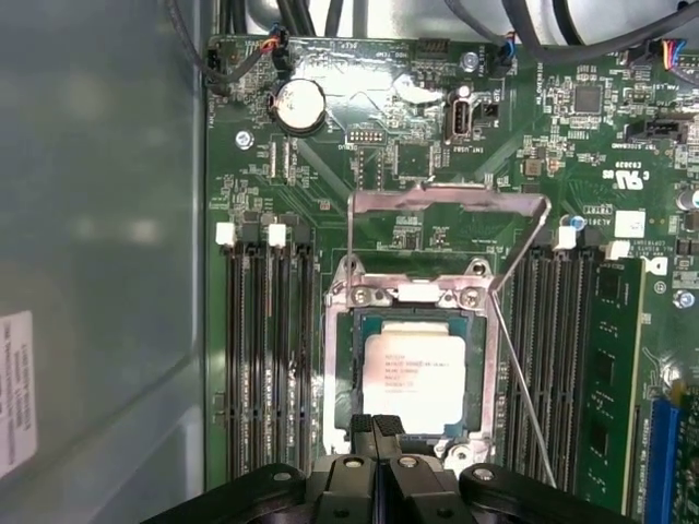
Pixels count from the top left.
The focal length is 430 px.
3D dist the cpu at pixel [415, 377] to the spot at [49, 188] (cm): 15
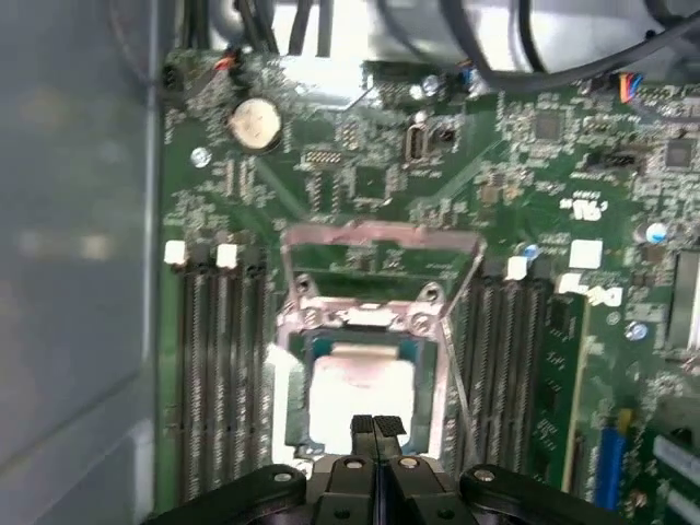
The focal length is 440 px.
3D dist the spot at [671, 487] to the green motherboard at pixel [361, 176] (cm): 17
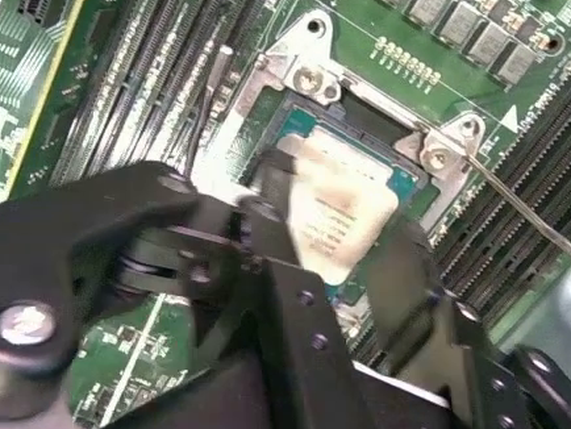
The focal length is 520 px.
3D dist the cpu at pixel [337, 211] to the socket at pixel [317, 74] (cm): 4
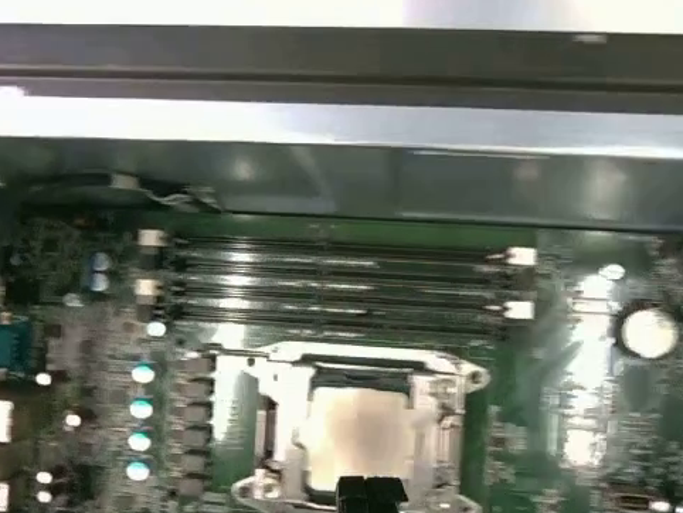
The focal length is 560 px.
3D dist the spot at [432, 489] to the pale square cpu at pixel [360, 437] (cm): 4
